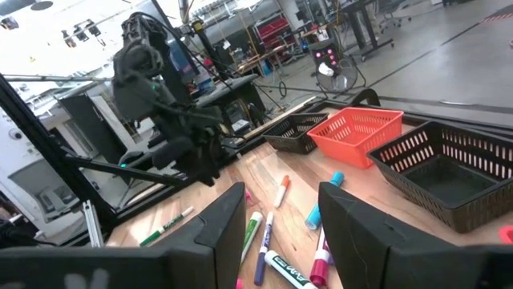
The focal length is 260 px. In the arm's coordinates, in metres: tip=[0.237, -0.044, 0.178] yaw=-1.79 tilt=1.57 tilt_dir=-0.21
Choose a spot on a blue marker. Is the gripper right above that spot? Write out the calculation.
Blue marker: at (313, 221)
Where the gripper would land: below the image
Offset right in the image ~ -0.008 m
Offset up in the image ~ 0.211 m
Image right, in the arm's axes = (cos(yaw), sin(yaw)) = (cos(-1.79), sin(-1.79)) = (-0.217, -0.976)
Image up, in the arm's axes = (-sin(yaw), cos(yaw)) = (0.976, -0.217)
Move = offset right * image right + offset up * image up = -0.008 * (-0.217, -0.976) + 0.211 * (0.976, -0.217) = (0.208, -0.038) m
New position = tip + move = (0.237, -0.044) + (0.208, -0.038) = (0.445, -0.082) m
Length of the move = sqrt(0.208**2 + (-0.038)**2) = 0.211 m
Lined up (within 0.02 m)? 0.211 >= 0.02, so no
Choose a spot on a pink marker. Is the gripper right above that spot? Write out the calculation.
Pink marker: at (319, 269)
Where the gripper would land: below the image
Offset right in the image ~ -0.017 m
Offset up in the image ~ 0.126 m
Image right, in the arm's axes = (cos(yaw), sin(yaw)) = (cos(-1.79), sin(-1.79)) = (-0.217, -0.976)
Image up, in the arm's axes = (-sin(yaw), cos(yaw)) = (0.976, -0.217)
Move = offset right * image right + offset up * image up = -0.017 * (-0.217, -0.976) + 0.126 * (0.976, -0.217) = (0.127, -0.011) m
New position = tip + move = (0.237, -0.044) + (0.127, -0.011) = (0.364, -0.055) m
Length of the move = sqrt(0.127**2 + (-0.011)**2) = 0.127 m
Lined up (within 0.02 m)? 0.127 >= 0.02, so no
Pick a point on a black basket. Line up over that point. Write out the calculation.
Black basket: at (446, 163)
Where the gripper would land: below the image
Offset right in the image ~ 0.193 m
Offset up in the image ~ 0.234 m
Image right, in the arm's axes = (cos(yaw), sin(yaw)) = (cos(-1.79), sin(-1.79)) = (-0.217, -0.976)
Image up, in the arm's axes = (-sin(yaw), cos(yaw)) = (0.976, -0.217)
Move = offset right * image right + offset up * image up = 0.193 * (-0.217, -0.976) + 0.234 * (0.976, -0.217) = (0.187, -0.239) m
New position = tip + move = (0.237, -0.044) + (0.187, -0.239) = (0.424, -0.283) m
Length of the move = sqrt(0.187**2 + (-0.239)**2) = 0.303 m
Already lined up (within 0.02 m)? 0.303 >= 0.02, so no
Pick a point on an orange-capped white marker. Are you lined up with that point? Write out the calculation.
Orange-capped white marker: at (285, 181)
Where the gripper would land: below the image
Offset right in the image ~ -0.036 m
Offset up in the image ~ 0.354 m
Image right, in the arm's axes = (cos(yaw), sin(yaw)) = (cos(-1.79), sin(-1.79)) = (-0.217, -0.976)
Image up, in the arm's axes = (-sin(yaw), cos(yaw)) = (0.976, -0.217)
Move = offset right * image right + offset up * image up = -0.036 * (-0.217, -0.976) + 0.354 * (0.976, -0.217) = (0.353, -0.042) m
New position = tip + move = (0.237, -0.044) + (0.353, -0.042) = (0.590, -0.086) m
Length of the move = sqrt(0.353**2 + (-0.042)**2) = 0.355 m
Lined up (within 0.02 m)? 0.355 >= 0.02, so no
